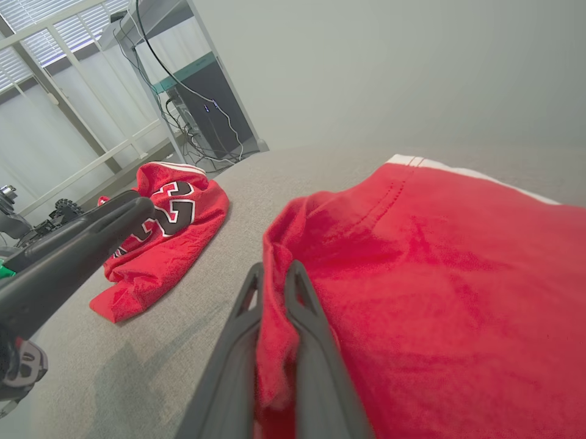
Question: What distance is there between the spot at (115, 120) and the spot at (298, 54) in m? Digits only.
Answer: 2.246

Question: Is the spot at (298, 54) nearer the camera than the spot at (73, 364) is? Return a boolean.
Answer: False

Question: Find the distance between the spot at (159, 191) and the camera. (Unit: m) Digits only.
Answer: 0.337

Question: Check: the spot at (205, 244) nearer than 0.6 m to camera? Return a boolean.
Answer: True

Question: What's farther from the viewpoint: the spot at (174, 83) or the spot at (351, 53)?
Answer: spot at (174, 83)

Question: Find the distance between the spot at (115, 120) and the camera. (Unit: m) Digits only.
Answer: 2.382

